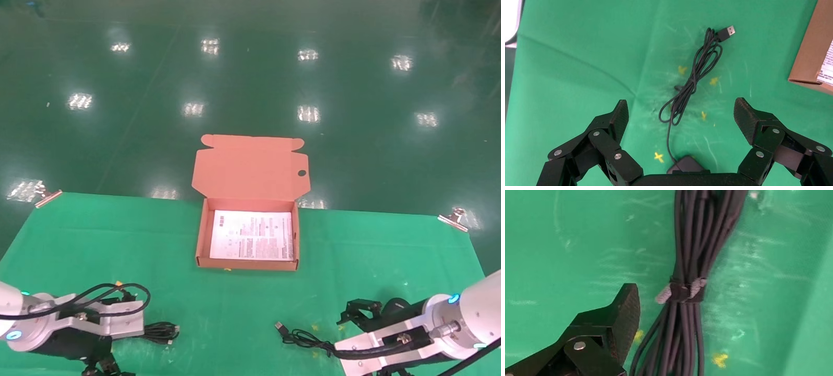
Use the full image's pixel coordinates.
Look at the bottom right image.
Q1. Say the depth of the spot at (x=567, y=264).
A1. Approximately 21.1cm

Q2. How long would a straight line from the spot at (x=682, y=266) to the spot at (x=656, y=285) be?
A2. Approximately 2.9cm

Q3. What depth would a depth sensor at the camera report for the spot at (x=525, y=266)?
A3. Approximately 21.6cm

Q4. How far is the spot at (x=682, y=266) from where the picture was taken?
A4. Approximately 18.2cm

Q5. Camera-to-spot at (x=656, y=285) range?
A5. Approximately 20.5cm

Q6. Estimate how far from the lens the spot at (x=830, y=306) is.
A6. Approximately 19.4cm

Q7. How much distance separates the camera from the spot at (x=746, y=207)?
A7. Approximately 18.3cm

